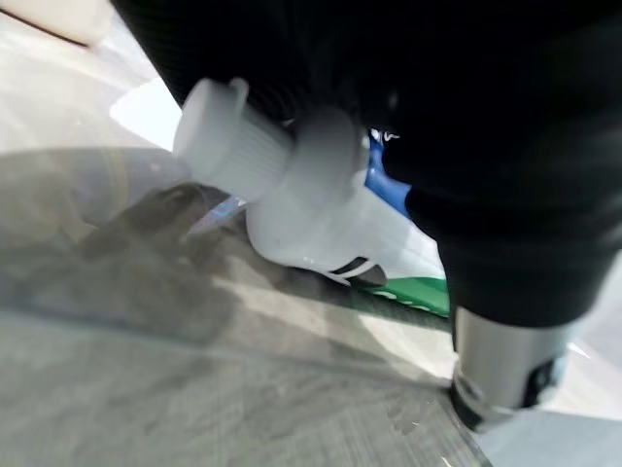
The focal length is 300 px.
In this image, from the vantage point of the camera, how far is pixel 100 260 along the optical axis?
0.074 metres

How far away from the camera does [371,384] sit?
0.095 m

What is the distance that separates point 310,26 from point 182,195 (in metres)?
0.080

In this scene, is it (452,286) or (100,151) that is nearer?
(452,286)

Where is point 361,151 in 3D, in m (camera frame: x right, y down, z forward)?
(0.012, -0.028, 0.083)

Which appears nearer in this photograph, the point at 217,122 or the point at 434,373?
the point at 217,122

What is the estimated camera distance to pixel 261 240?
0.100 metres

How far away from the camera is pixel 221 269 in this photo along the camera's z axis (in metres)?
0.095

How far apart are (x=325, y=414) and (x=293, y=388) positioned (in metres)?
0.014

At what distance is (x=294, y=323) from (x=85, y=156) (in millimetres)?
88

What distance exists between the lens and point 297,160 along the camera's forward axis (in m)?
0.086

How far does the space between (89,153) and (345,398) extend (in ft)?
0.379

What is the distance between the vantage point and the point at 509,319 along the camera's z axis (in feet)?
0.225

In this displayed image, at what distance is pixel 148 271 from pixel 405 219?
79mm

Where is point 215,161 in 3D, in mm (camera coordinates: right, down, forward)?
(-26, -23, 77)

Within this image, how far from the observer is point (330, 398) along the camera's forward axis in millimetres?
111

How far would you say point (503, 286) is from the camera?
0.064 meters

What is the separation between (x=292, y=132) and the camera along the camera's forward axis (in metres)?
0.086

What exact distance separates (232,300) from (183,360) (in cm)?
2.3

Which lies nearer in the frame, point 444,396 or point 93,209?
point 93,209

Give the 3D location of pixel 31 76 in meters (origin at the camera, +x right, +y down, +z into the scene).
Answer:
(-0.116, -0.071, 0.120)
